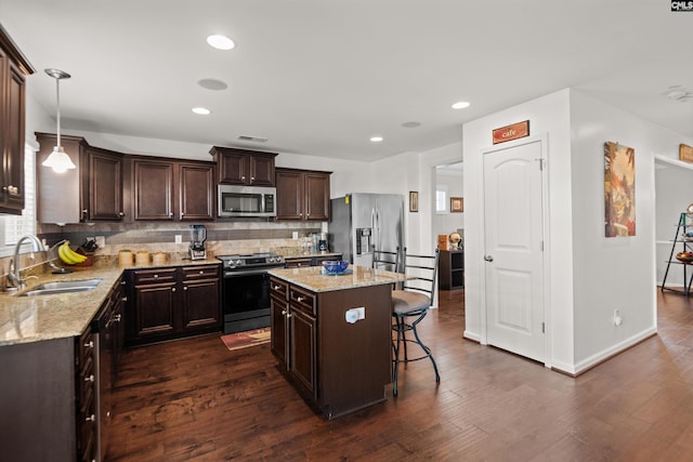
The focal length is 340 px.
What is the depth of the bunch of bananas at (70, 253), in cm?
332.4
